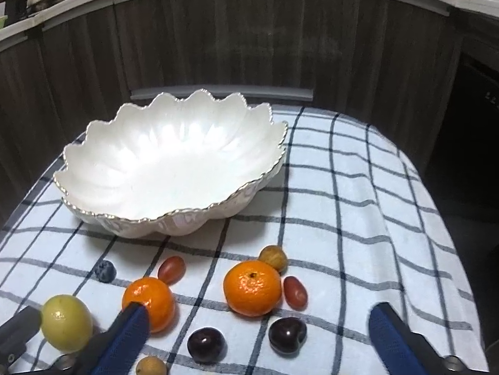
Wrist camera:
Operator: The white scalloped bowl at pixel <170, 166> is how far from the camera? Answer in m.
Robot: 0.364 m, roughly.
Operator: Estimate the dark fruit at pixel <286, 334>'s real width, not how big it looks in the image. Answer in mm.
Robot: That'd be about 28 mm.
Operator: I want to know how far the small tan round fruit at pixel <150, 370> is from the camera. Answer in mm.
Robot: Looks like 168 mm.
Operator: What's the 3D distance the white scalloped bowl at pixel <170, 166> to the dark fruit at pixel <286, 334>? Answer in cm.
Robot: The distance is about 27.4 cm.
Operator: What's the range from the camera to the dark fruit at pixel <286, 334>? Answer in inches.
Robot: Estimated at 7.5 in.
